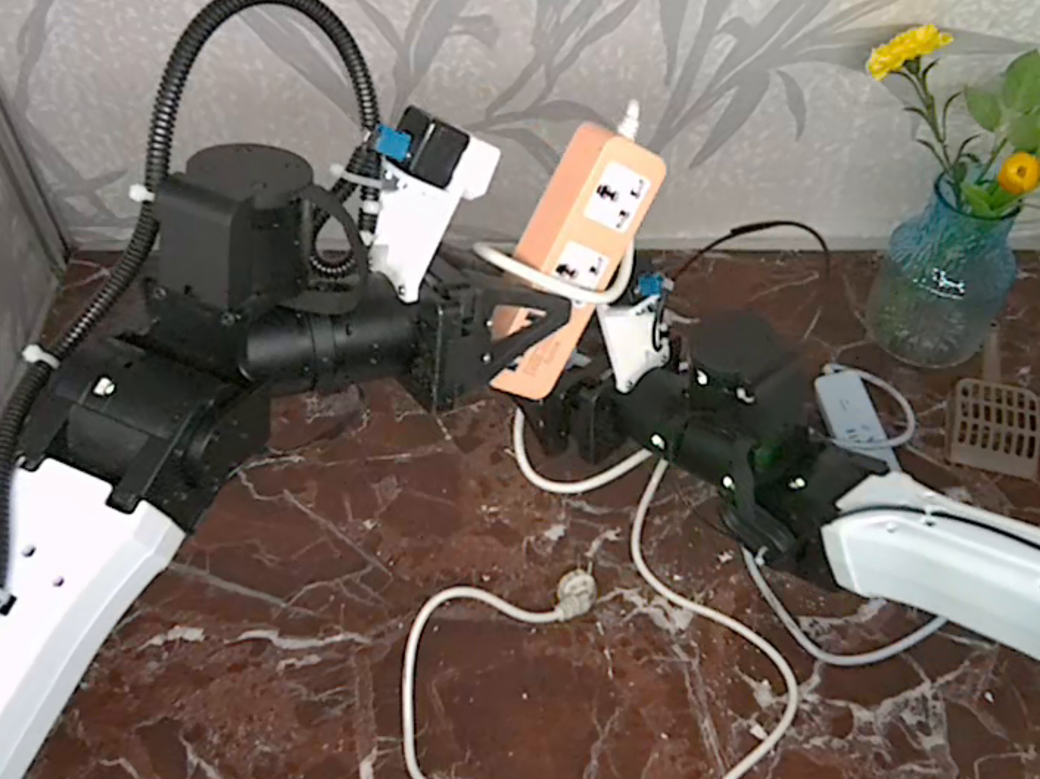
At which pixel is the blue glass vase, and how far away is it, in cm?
(940, 287), 104.8 cm
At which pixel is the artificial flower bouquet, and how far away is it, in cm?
(1000, 147), 102.5 cm
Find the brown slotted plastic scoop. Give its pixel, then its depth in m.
(998, 423), 1.051 m
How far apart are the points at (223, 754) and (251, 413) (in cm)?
49.6
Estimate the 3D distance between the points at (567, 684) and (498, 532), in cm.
15.9
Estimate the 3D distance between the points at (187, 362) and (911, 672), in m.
0.693
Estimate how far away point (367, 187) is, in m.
0.541
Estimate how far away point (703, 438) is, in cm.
71.1
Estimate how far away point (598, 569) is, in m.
0.981
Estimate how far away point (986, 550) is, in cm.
56.0
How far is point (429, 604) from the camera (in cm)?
85.3
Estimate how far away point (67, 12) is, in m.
1.038
